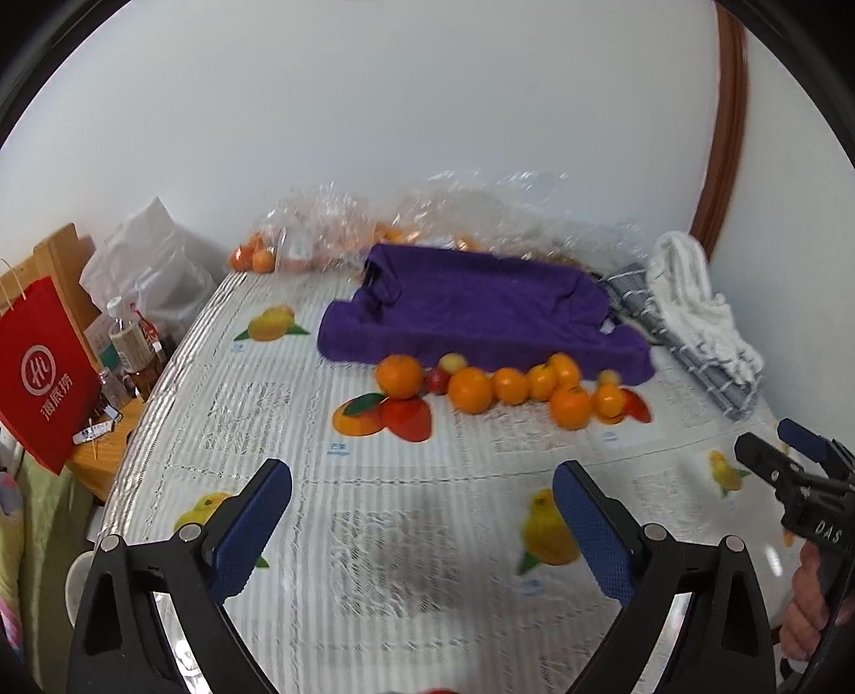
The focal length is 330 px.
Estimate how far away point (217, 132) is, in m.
0.361
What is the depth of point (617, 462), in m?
0.250
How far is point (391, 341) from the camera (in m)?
0.298
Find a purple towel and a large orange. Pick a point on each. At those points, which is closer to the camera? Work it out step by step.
Purple towel: at (426, 305), depth ≈ 38.8 cm
Large orange: at (470, 388), depth ≈ 26.8 cm
Compare the depths: 26.8 < 38.8
Closer to the camera: large orange
